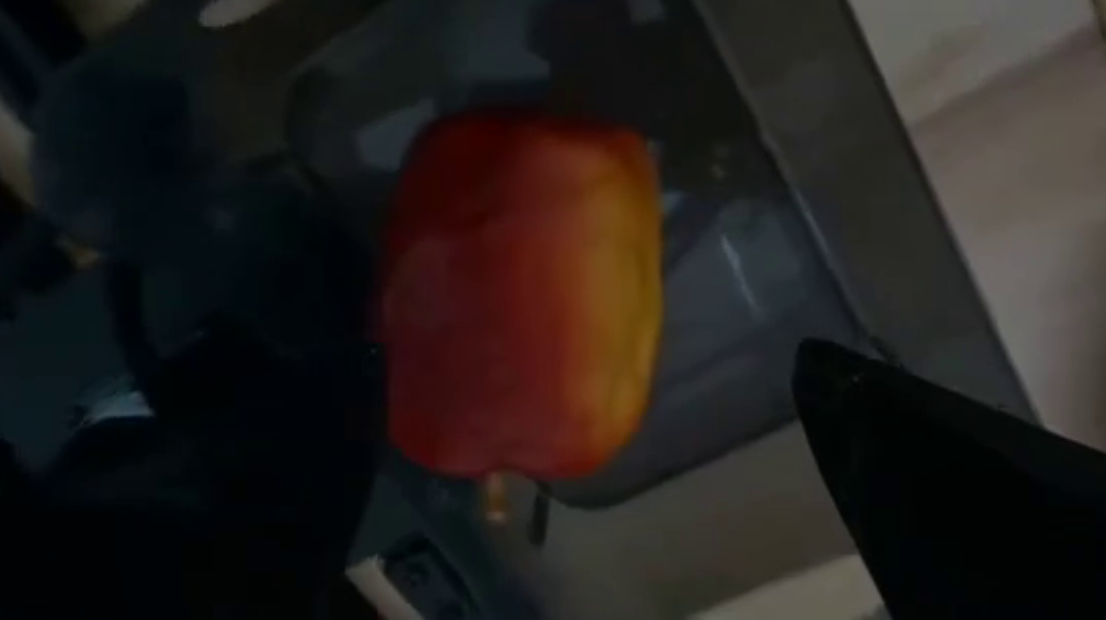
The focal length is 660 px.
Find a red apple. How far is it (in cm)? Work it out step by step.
Location: (521, 294)
Edges: (513, 472), (529, 112)
Size in the image = sqrt((529 - 513)^2 + (472 - 112)^2) = 360 px
Actual size: about 8.1 cm
Depth = focal length * actual size / size in the image = 660 * 8.1 / 360 = 14.8 cm
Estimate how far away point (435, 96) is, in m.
0.192
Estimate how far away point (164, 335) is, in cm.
18.1
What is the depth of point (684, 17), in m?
0.182
